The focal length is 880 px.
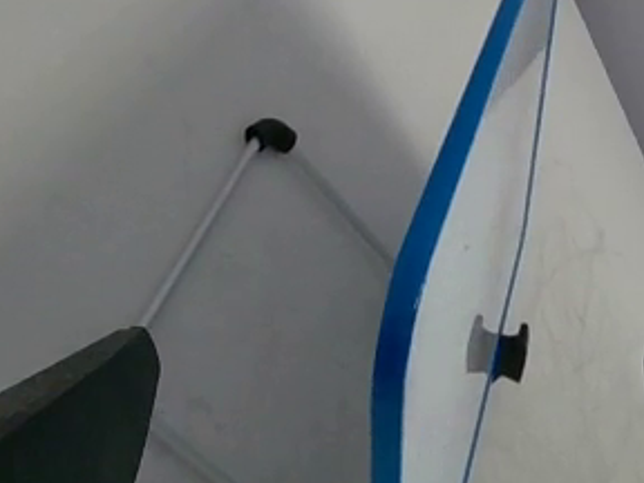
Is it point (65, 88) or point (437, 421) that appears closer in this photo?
point (437, 421)

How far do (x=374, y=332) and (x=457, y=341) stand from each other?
0.544ft

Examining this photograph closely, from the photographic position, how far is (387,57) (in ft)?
1.632

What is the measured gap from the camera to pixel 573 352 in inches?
21.22

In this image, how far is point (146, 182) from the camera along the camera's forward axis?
0.326m

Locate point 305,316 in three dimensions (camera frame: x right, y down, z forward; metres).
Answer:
(-0.006, 0.031, 0.364)

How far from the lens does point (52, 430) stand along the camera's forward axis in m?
0.111

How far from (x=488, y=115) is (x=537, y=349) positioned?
328mm

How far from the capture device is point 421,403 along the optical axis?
0.175 m

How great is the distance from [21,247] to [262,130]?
5.17 inches

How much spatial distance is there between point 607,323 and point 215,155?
0.349 m

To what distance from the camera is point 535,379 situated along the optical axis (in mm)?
492

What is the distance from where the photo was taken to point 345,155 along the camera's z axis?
42.9cm

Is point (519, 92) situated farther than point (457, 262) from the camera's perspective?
Yes

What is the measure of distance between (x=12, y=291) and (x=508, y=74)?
0.158 metres

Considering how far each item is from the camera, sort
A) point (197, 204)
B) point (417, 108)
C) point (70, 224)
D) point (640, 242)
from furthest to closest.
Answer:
point (640, 242), point (417, 108), point (197, 204), point (70, 224)

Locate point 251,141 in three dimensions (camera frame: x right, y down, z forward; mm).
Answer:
(-29, -42, 377)

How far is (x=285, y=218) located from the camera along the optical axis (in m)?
0.378

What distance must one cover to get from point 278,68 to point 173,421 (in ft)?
0.609

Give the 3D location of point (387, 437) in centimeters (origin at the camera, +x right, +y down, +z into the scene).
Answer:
(1.2, 3.5, 15.5)

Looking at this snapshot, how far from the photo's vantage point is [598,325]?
1.914 ft

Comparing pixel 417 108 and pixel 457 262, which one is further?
pixel 417 108

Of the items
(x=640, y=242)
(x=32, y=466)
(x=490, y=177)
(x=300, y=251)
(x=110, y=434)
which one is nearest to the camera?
(x=32, y=466)
